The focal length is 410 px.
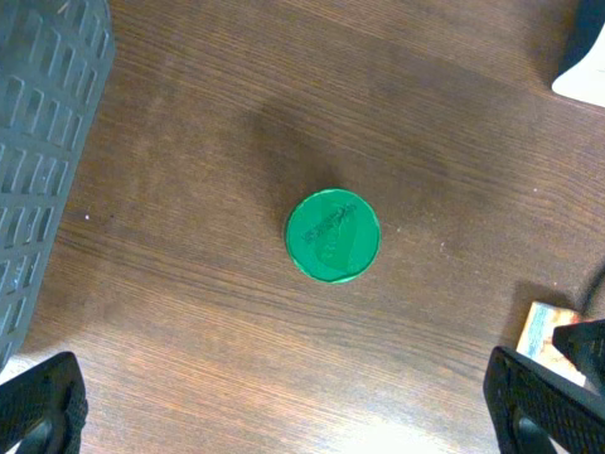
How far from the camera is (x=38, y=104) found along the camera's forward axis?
24.5 centimetres

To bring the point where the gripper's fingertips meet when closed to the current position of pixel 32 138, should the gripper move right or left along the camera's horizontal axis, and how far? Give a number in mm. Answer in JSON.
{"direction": "left", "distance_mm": 166}

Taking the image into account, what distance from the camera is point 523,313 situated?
383 millimetres

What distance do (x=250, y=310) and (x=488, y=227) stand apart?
230mm

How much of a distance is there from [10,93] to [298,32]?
0.786 ft

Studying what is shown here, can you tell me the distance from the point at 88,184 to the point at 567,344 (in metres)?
0.396

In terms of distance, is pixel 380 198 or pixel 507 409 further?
pixel 380 198

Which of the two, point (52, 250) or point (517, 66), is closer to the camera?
point (52, 250)

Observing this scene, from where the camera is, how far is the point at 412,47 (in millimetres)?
374

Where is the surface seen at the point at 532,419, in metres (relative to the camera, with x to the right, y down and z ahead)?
(0.044, 0.037, 0.079)

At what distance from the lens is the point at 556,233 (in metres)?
0.385

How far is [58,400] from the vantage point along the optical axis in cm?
8.5

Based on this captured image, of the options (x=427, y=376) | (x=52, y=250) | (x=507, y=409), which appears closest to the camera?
(x=507, y=409)

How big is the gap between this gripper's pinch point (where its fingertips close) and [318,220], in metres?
0.197

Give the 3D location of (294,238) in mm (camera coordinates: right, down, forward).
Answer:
(-6, 8, 288)

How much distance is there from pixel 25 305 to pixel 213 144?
0.208 m

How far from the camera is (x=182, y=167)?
1.176ft

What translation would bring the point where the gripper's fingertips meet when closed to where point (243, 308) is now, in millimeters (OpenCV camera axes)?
(-48, 39, 269)

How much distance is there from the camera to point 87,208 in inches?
13.87

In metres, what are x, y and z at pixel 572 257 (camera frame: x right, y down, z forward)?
(0.251, 0.029, 0.386)

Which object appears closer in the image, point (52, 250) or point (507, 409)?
point (507, 409)

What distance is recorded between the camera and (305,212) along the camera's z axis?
0.289m

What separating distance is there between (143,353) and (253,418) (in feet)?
0.376

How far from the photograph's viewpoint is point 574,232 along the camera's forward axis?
0.386 m

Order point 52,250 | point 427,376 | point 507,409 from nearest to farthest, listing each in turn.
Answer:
point 507,409, point 52,250, point 427,376

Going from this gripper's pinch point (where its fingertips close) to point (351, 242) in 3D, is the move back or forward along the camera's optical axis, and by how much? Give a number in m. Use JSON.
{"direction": "forward", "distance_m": 0.192}

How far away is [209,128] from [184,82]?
0.151ft
